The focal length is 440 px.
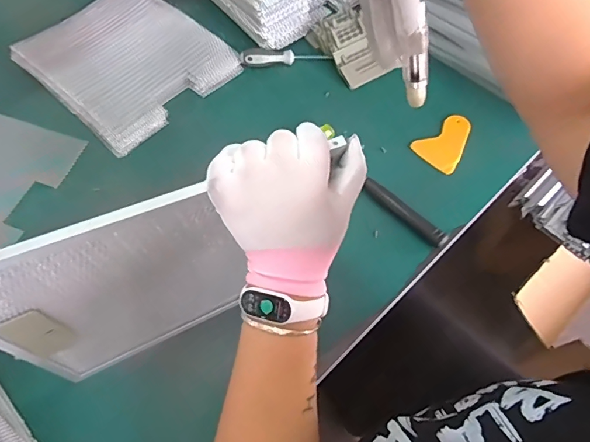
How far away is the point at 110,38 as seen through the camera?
76.1 centimetres

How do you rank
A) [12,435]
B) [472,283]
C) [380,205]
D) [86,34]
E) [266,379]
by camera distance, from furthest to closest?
[472,283] → [86,34] → [380,205] → [12,435] → [266,379]

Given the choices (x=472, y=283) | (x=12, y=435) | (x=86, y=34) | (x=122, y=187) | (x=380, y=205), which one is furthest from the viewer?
(x=472, y=283)

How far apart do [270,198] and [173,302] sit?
0.845 ft

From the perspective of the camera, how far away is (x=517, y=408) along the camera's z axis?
11.00 inches

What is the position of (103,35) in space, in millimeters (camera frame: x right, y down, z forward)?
(-329, -319, 765)

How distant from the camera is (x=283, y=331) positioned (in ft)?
1.142

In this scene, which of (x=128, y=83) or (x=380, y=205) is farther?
(x=128, y=83)

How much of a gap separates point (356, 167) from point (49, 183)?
50.2 centimetres

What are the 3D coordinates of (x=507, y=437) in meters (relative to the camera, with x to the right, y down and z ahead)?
(0.128, 0.130, 0.267)

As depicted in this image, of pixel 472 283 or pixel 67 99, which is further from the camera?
pixel 472 283

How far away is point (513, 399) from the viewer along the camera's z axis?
28.7cm

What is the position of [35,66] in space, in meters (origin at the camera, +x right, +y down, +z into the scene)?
(-0.428, -0.255, 0.733)

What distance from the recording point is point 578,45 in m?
0.252

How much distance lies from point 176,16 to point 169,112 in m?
0.207

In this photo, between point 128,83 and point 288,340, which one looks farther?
point 128,83

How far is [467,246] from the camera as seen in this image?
1228 millimetres

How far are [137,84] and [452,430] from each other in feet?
2.139

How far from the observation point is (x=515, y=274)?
46.56 inches

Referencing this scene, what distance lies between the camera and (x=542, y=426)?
259mm

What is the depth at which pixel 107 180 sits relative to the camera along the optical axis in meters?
0.670

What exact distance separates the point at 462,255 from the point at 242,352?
3.353ft

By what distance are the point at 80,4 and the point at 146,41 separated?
0.438 metres
